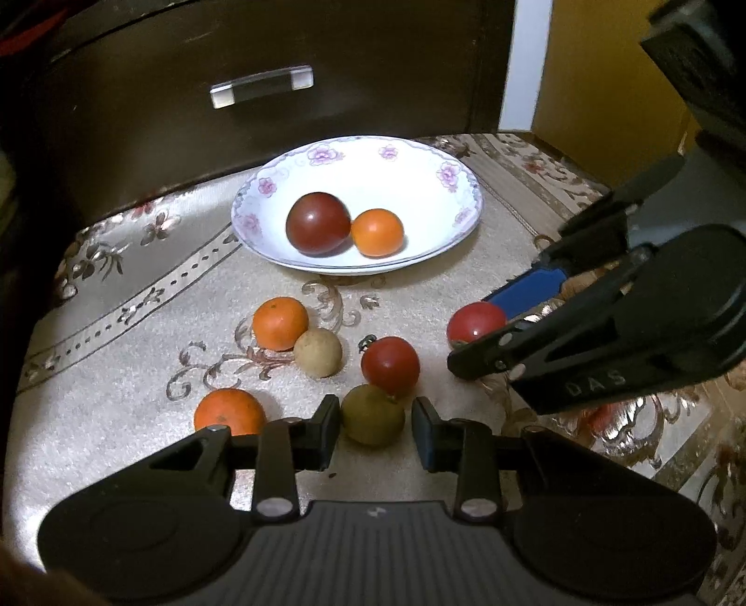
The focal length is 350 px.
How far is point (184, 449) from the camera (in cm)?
7.9
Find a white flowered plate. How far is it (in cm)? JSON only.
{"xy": [413, 179], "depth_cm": 27.5}
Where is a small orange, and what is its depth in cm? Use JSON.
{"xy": [376, 230], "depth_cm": 20.7}
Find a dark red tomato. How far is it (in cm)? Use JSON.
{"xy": [390, 362], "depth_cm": 15.9}
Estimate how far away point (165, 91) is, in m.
0.212
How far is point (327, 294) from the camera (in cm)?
21.6
